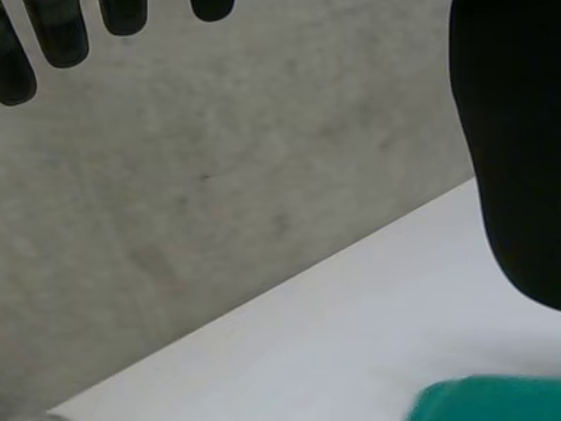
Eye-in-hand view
The spot at pixel <255, 110> closer than 42 cm to the lens?
no

Which sits in front relative to the camera, the spot at pixel <318, 200> or the spot at pixel <245, 316>?
That's the spot at pixel <245, 316>.

Compute the depth of the spot at pixel <11, 378> in camera coordinates. Report lengths in centimeters. Round it.
Its depth is about 58 cm.

Find the distance between the spot at pixel <429, 40> and the camera. Report lengths in centimeters. Round it.
Approximately 86 cm.

